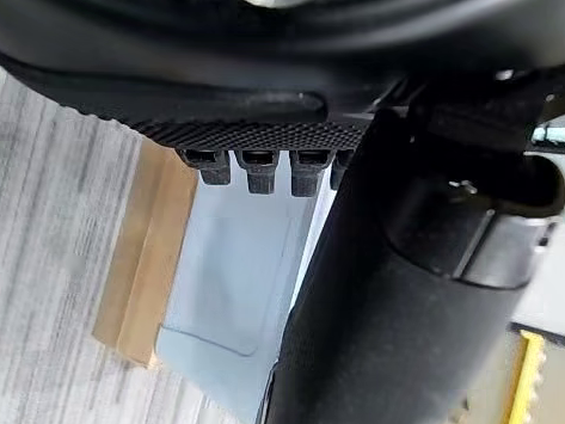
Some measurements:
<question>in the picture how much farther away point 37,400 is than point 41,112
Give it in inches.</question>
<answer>About 4.0 in further away.</answer>
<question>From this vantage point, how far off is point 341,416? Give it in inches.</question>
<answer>Somewhere near 2.8 in.</answer>
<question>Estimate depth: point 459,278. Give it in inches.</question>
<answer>2.3 in from the camera.</answer>
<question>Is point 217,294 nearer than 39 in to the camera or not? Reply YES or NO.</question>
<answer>YES</answer>
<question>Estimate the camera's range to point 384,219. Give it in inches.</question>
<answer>Its depth is about 2.4 in.</answer>
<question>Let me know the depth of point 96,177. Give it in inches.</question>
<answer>Depth: 28.1 in.</answer>
